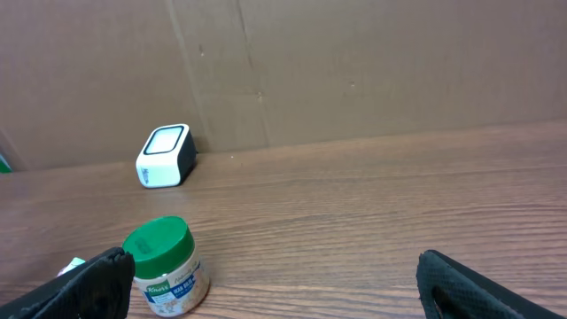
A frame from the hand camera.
What distance is the point at (x=482, y=91) from the camera at? [meters]
0.539 meters.
How far does the point at (x=220, y=88) lie from the point of view of this shot? [meters]
0.623 meters.
Find the distance between the point at (x=238, y=18) and the camera. [meters]
0.552 meters.
the point at (x=225, y=207) vs the point at (x=202, y=68), which is further away
The point at (x=202, y=68).
Determine whether the point at (x=549, y=122) is positioned at a distance of less than 0.2 meters from the camera. Answer yes or no.
No.
The point at (x=185, y=24) is how far from the camera? [meters]
0.573 meters.
how far the point at (x=238, y=18) from the point at (x=202, y=68)
[meters]
0.130 meters.
Using depth, how far is the point at (x=225, y=207) from the point at (x=185, y=24)? [meters]
0.379 meters.
